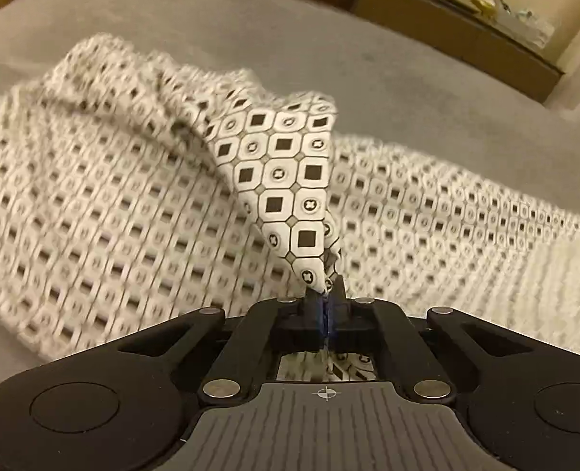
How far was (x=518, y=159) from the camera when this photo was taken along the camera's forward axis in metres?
0.450

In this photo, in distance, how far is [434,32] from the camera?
1.345 metres

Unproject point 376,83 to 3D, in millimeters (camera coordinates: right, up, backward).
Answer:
(113, 203, -438)

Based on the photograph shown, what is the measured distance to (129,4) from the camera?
1.333ft

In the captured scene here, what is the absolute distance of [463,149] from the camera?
0.411 m

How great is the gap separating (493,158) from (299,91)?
280 mm

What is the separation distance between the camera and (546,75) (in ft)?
4.479

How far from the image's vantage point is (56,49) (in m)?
0.317

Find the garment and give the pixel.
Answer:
(285,170)

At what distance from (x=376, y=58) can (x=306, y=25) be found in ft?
0.404

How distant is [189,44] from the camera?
381 millimetres

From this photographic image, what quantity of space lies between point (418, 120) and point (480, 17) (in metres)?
1.437

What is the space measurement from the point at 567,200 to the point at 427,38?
1287mm

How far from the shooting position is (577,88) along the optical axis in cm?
134.9

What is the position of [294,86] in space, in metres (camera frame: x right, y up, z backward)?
(0.002, 0.169, -0.383)
